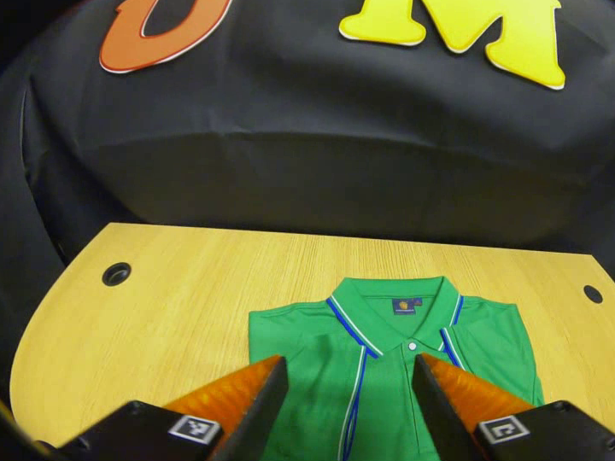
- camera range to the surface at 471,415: 0.066 m
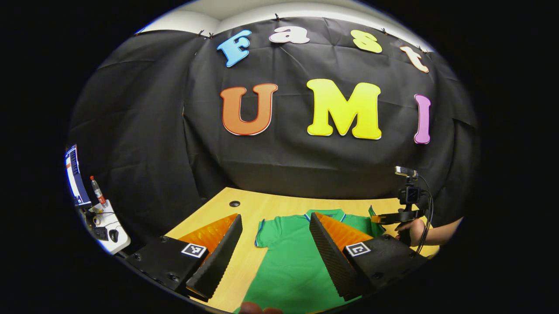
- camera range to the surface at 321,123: 0.376 m
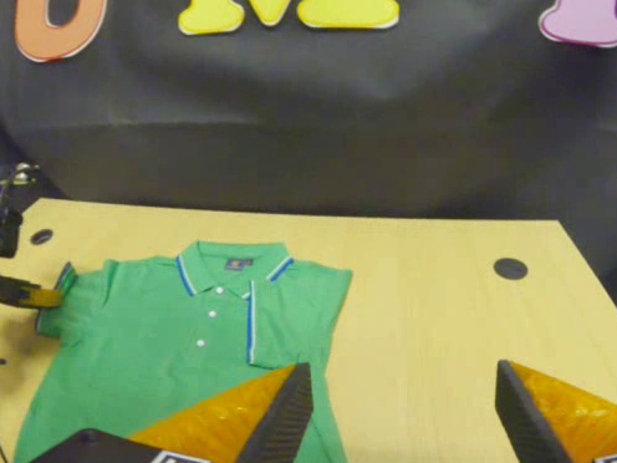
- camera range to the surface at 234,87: 0.599 m
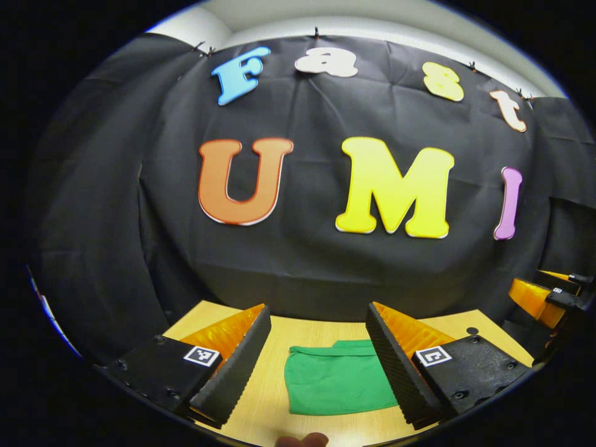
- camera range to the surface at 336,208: 0.517 m
